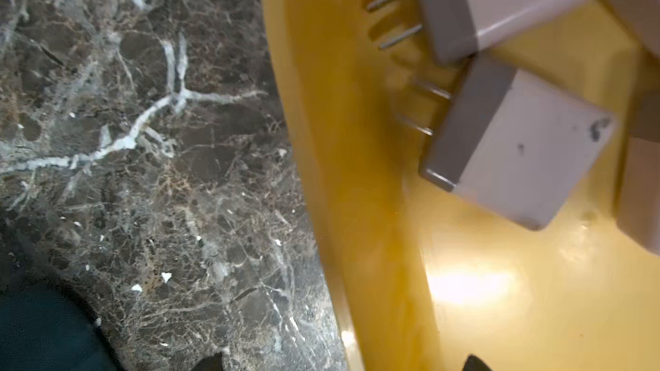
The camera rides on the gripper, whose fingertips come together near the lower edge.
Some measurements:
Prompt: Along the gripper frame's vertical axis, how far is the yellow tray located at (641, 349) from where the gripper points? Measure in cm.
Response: Down by 2.4 cm

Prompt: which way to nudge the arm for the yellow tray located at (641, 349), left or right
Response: Right

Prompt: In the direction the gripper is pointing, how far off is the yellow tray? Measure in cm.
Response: About 2.6 cm

